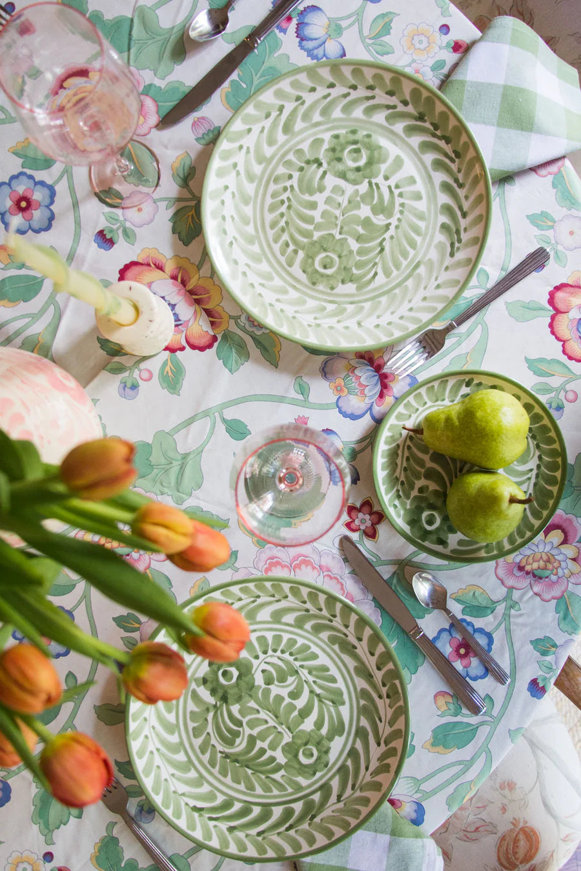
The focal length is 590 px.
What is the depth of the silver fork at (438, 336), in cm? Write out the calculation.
Edges: (390, 373), (550, 253)
True size ≈ 25.3 cm
Size in the image = √((550 - 390)² + (373 - 253)²) = 200 px
Distance from the camera = focal length · true size / size in the image = 590 · 25.3 / 200 = 74.6 cm
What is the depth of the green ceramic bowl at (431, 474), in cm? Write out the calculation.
Edges: (372, 466), (567, 466)
True size ≈ 23.8 cm
Size in the image = 567 - 372 = 195 px
Distance from the camera = focal length · true size / size in the image = 590 · 23.8 / 195 = 72.0 cm
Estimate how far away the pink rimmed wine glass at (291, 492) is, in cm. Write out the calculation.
Edges: (289, 423), (289, 547)
True size ≈ 15.0 cm
Size in the image = 547 - 423 = 124 px
Distance from the camera = focal length · true size / size in the image = 590 · 15.0 / 124 = 71.4 cm
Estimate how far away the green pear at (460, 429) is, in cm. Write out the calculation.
Edges: (407, 429), (528, 429)
True size ≈ 13.7 cm
Size in the image = 528 - 407 = 121 px
Distance from the camera = focal length · true size / size in the image = 590 · 13.7 / 121 = 66.8 cm
